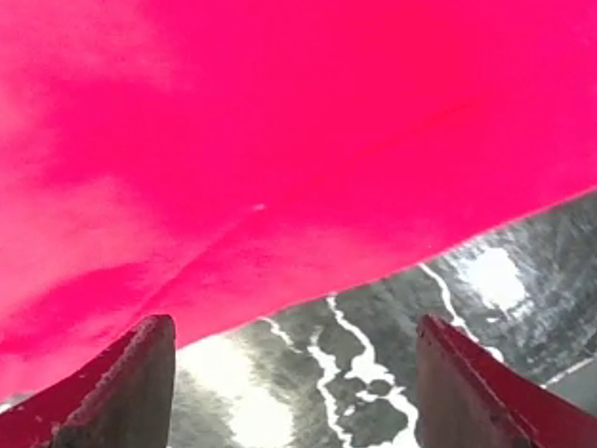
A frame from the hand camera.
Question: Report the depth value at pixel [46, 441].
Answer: Around 8.6 centimetres

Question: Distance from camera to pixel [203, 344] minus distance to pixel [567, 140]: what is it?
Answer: Around 5.6 centimetres

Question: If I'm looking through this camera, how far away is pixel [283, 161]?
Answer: Around 17.7 centimetres

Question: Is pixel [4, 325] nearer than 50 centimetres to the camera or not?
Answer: Yes

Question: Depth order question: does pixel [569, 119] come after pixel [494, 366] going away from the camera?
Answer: Yes

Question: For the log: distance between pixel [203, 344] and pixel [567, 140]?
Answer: Around 11.2 centimetres

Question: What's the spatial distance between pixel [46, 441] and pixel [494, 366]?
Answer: Around 6.6 centimetres

